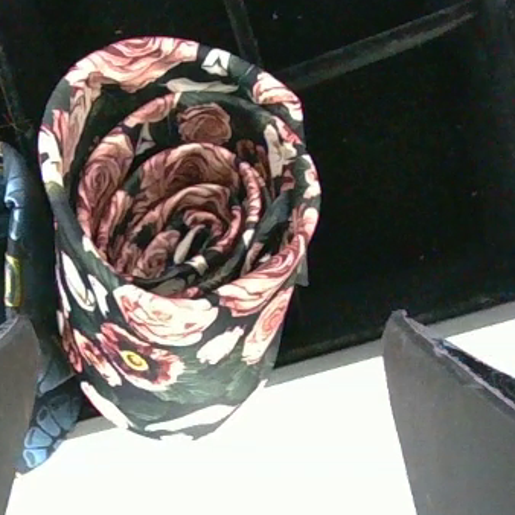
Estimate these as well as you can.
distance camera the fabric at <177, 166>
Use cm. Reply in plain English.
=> Relative to the camera, the fabric at <177, 166> sits at a depth of 21.1 centimeters.
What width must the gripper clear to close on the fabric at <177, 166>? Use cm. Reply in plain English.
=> The true width of the fabric at <177, 166> is 6.6 centimeters.
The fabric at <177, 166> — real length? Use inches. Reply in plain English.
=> The physical length of the fabric at <177, 166> comes to roughly 4.4 inches.
